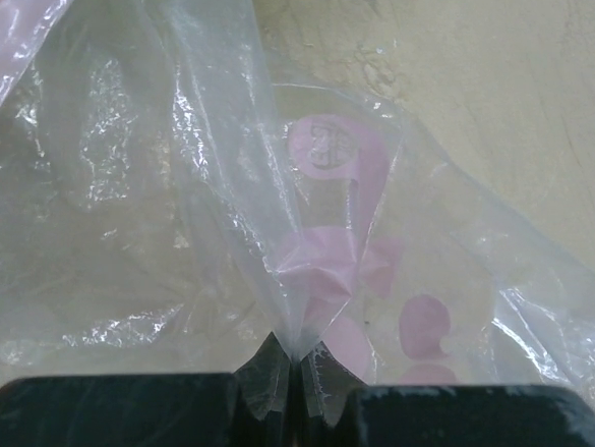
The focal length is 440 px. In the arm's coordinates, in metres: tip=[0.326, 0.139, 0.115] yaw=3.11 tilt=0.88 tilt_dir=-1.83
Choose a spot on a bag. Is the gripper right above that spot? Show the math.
Bag: at (197, 202)
Where the gripper would land: (247, 306)
Gap right in the picture ~ -0.028 m
Gap up in the picture ~ 0.057 m
Picture right, in the arm's axes = (cos(yaw), sin(yaw)) = (cos(3.11), sin(3.11)) = (-1.000, 0.032)
Picture up, in the arm's axes = (-sin(yaw), cos(yaw)) = (-0.032, -1.000)
Move = gap right * picture right + gap up * picture up = -0.028 * (-1.000, 0.032) + 0.057 * (-0.032, -1.000) = (0.026, -0.058) m
Target = tip + move = (0.326, 0.139) + (0.026, -0.058) = (0.352, 0.081) m
Distance to move = sqrt(0.026**2 + (-0.058)**2) = 0.064 m
Lined up (within 0.02 m)? 0.064 >= 0.02, so no
